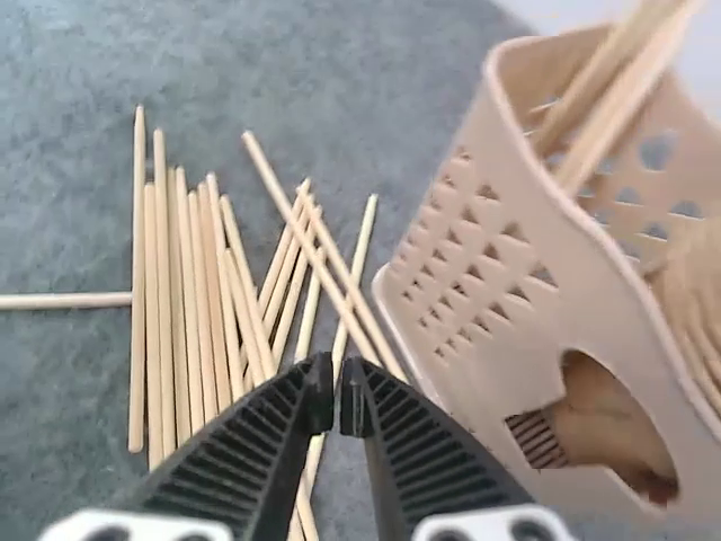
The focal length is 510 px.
the standing chopsticks at 614,68 depth (centimeters): 17
closer one (pixel 147,317, the basket at 530,259): basket at 530,259
the loose chopsticks at 193,293 z-depth (centimeters): 24
depth to pixel 697,260 (centimeters): 12
the loose chopsticks at 193,293 distance from pixel 275,17 (centimeters): 19
the paper cup at 597,423 camera distance (centimeters): 17
Euclidean distance pixel 486,391 to the standing chopsticks at 614,68 (centimeters): 13
